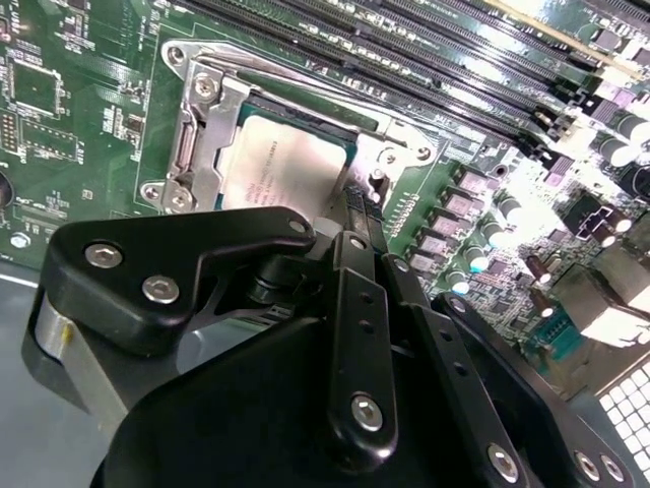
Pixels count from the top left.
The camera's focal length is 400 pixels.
When the spot at pixel (602,461) and the cpu seen at (284,168) are compared by camera distance, the farther is the cpu seen at (284,168).
When the spot at pixel (26,405) and the spot at pixel (435,153) are compared by camera distance, the farther is the spot at pixel (26,405).
When the green motherboard seen at (81,122) and the spot at pixel (507,21) are compared by camera distance, the farther is the green motherboard seen at (81,122).
Measured in 3D, the distance from the cpu seen at (284,168) to the spot at pixel (272,131) is 14 mm.
The estimated depth of the spot at pixel (364,66) from the camera is 134 mm.
The 3D distance between the spot at pixel (435,153) and the green motherboard seen at (81,122) comes to 132 mm.
